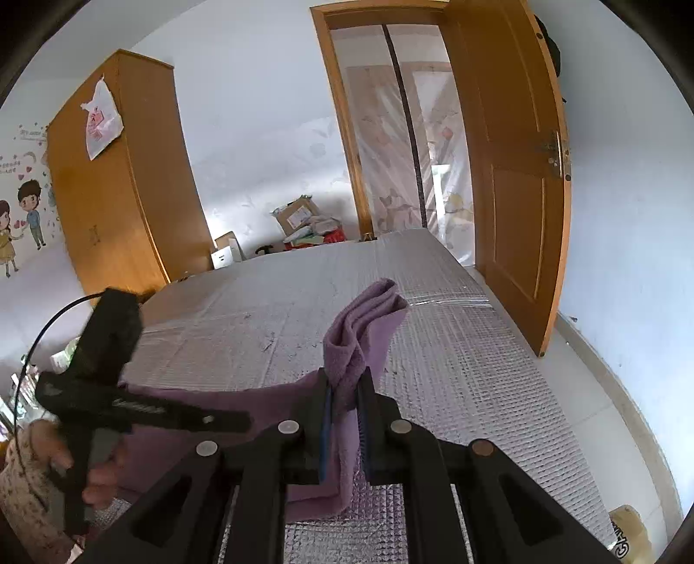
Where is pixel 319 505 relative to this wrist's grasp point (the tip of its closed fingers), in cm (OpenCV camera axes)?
(-2.0, 10.7, 2.0)

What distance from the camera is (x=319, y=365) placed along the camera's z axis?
299mm

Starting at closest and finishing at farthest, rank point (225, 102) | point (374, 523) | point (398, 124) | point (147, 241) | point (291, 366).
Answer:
point (374, 523) → point (291, 366) → point (147, 241) → point (225, 102) → point (398, 124)

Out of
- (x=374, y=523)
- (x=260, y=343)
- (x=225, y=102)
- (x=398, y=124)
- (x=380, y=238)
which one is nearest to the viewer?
(x=374, y=523)

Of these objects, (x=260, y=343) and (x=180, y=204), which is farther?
(x=180, y=204)

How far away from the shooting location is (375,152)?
1.511 metres

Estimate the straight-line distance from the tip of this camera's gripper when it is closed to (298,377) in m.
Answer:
0.173

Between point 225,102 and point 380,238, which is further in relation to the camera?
point 225,102

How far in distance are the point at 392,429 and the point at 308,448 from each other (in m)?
0.026

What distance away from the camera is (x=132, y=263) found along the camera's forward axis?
1008 millimetres

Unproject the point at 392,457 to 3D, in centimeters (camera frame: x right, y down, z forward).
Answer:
(1.3, 4.3, 6.6)

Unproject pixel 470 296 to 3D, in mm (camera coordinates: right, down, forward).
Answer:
(181, -11, 356)

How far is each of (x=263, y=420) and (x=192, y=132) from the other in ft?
5.675

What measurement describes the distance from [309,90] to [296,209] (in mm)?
710

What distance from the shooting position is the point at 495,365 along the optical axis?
0.772 ft

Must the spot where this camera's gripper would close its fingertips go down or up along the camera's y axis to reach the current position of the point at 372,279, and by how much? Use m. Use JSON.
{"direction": "up", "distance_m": 0.079}

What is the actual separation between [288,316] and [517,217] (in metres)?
1.209

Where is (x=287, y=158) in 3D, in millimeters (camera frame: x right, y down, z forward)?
(-322, -814, 1310)

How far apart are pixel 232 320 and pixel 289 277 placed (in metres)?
0.162

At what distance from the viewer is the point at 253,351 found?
0.346 metres

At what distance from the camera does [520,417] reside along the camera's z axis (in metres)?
0.177

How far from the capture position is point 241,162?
1.309 meters

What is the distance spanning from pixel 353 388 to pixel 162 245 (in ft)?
4.372

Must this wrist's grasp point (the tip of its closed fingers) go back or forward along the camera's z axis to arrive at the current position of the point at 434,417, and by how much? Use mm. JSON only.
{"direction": "forward", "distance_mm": 77}

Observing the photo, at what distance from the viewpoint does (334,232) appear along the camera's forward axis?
4.345 ft

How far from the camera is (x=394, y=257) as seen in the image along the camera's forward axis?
534 mm

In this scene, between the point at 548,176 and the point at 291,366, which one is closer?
the point at 291,366
